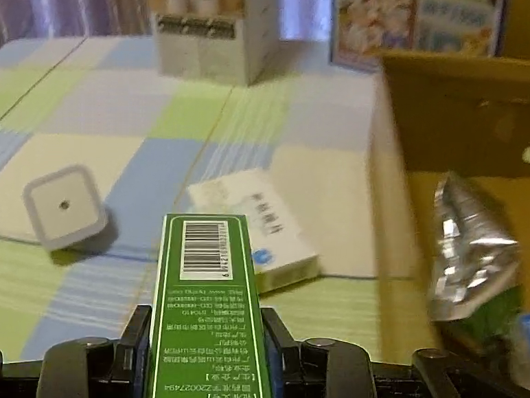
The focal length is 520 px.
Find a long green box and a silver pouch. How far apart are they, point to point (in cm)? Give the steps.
Long green box: pixel (206, 326), depth ≈ 11.5 cm
Silver pouch: pixel (471, 251), depth ≈ 35.5 cm
Gap in the image plane ≈ 20.4 cm
Depth gap = 35.5 - 11.5 = 24.0 cm
Distance = sqrt(gap in the image plane^2 + depth gap^2) = sqrt(20.4^2 + 24.0^2) = 31.5 cm
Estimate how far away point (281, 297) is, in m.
0.390
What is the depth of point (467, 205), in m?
0.381
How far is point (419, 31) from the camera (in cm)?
57.7
